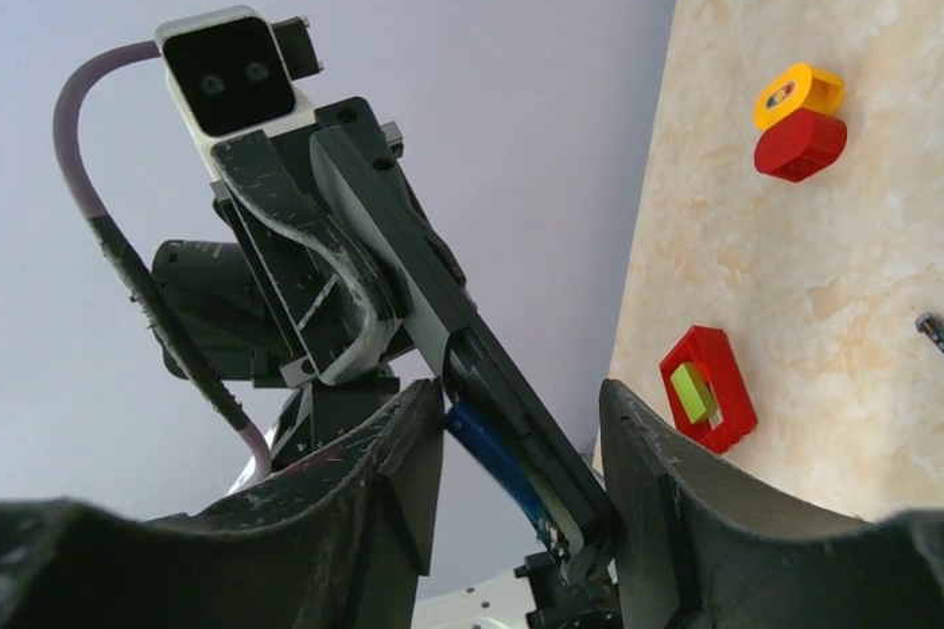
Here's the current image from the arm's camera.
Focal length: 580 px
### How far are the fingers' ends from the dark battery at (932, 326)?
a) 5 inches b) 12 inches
b

